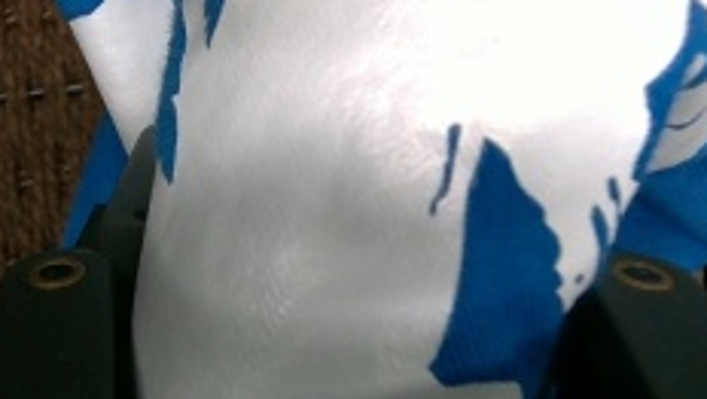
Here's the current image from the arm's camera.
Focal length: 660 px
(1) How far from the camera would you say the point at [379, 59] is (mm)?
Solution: I'd estimate 61 mm.
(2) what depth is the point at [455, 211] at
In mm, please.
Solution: Approximately 62 mm.
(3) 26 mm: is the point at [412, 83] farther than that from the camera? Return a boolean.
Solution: True
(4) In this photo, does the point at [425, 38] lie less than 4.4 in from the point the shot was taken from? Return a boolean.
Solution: True
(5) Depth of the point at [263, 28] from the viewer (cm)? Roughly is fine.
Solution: Maybe 6 cm.
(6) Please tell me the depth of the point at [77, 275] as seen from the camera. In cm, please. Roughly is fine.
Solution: 7 cm, roughly.
